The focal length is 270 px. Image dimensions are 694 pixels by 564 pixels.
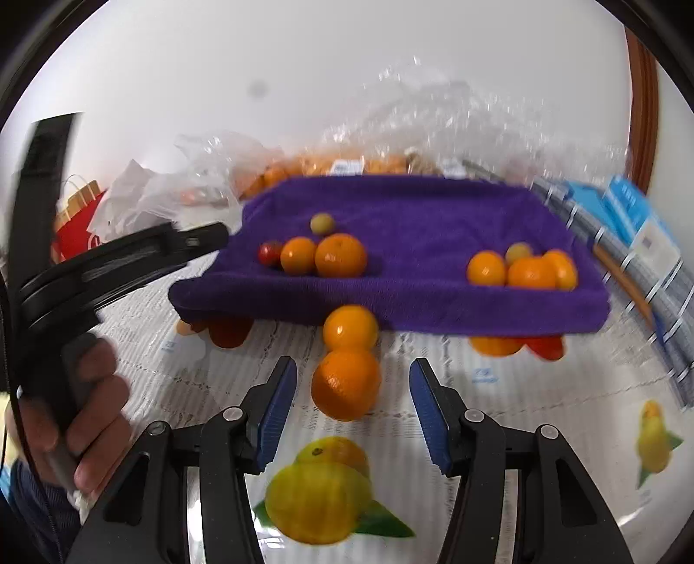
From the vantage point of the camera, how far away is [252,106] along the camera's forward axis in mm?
399

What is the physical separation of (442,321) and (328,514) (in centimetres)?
13.6

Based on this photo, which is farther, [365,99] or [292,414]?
[365,99]

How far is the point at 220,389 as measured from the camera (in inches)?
6.30

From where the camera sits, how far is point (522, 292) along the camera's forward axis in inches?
5.89

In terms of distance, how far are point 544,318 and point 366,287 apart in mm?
130

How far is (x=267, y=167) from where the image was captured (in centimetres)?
38.5

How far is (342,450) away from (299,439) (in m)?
0.025

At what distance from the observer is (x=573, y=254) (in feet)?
0.603

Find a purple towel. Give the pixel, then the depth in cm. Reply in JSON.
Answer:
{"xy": [417, 226], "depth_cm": 27.6}

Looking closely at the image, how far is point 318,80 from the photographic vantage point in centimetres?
36.0

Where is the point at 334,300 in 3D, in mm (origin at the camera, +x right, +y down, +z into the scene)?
(-11, 4, 173)

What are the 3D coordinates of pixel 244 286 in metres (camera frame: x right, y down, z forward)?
(-0.076, -0.006, 0.179)

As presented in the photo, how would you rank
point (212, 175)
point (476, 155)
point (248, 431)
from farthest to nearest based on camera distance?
point (476, 155)
point (212, 175)
point (248, 431)

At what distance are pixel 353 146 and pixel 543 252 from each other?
333 millimetres

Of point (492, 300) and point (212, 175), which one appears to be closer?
point (492, 300)

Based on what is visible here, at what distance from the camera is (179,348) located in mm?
189

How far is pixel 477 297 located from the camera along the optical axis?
15.6 cm
